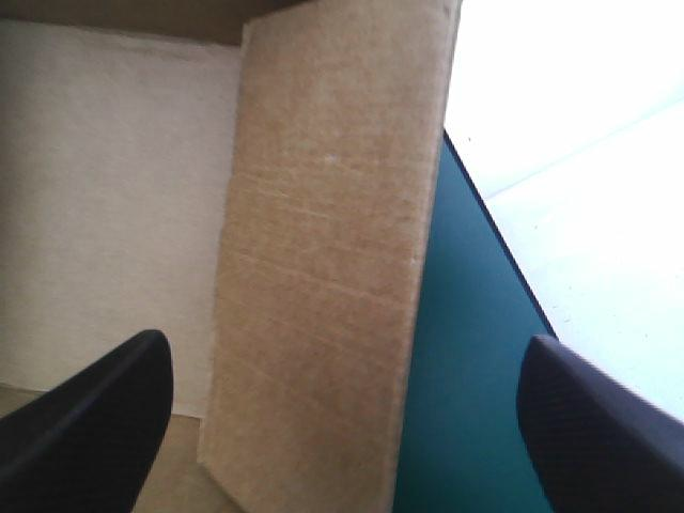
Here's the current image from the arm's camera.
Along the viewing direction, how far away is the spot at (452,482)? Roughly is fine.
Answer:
Depth: 26 cm.
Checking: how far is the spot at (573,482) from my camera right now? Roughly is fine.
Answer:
Estimated at 10 cm.
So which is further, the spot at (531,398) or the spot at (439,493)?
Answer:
The spot at (439,493), I'd say.
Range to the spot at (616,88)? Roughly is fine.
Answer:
It's about 25 cm away.
